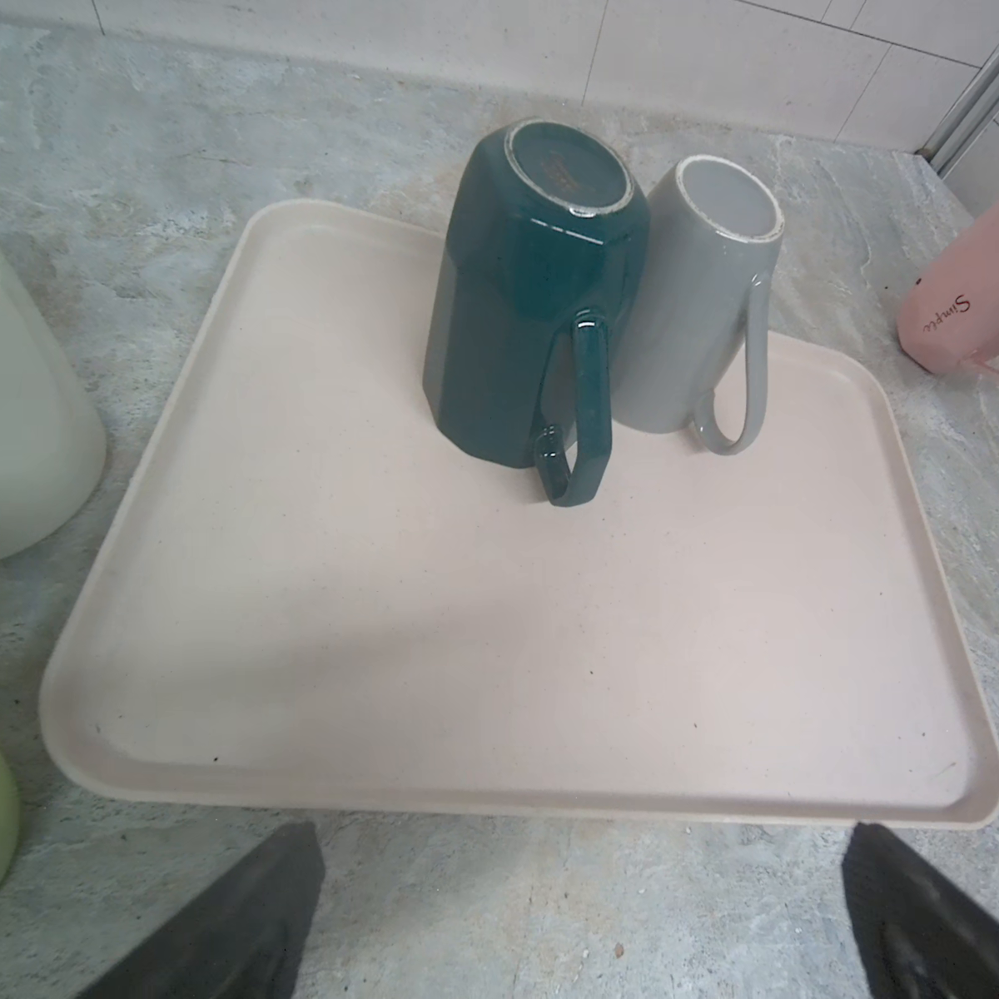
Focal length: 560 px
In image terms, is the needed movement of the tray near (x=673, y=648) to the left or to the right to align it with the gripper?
Left.
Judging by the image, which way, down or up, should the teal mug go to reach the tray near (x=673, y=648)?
Down.
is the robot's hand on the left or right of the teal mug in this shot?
Right.
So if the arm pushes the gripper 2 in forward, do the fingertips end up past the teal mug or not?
No.
